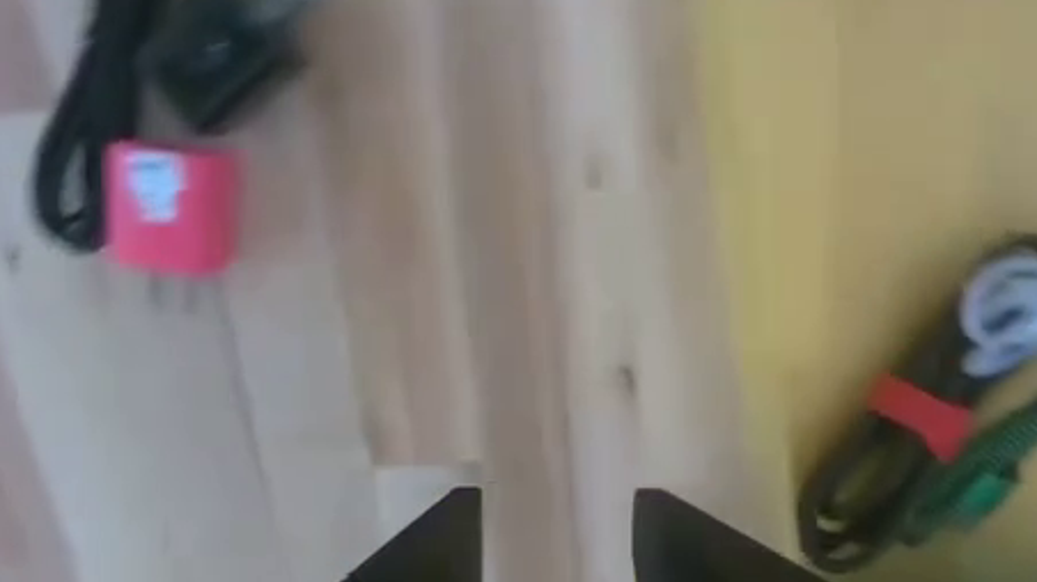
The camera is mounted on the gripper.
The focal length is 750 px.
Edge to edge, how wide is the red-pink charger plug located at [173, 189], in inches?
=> 1.6 inches.
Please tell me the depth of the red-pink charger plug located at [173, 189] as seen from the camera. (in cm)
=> 22.9 centimetres.
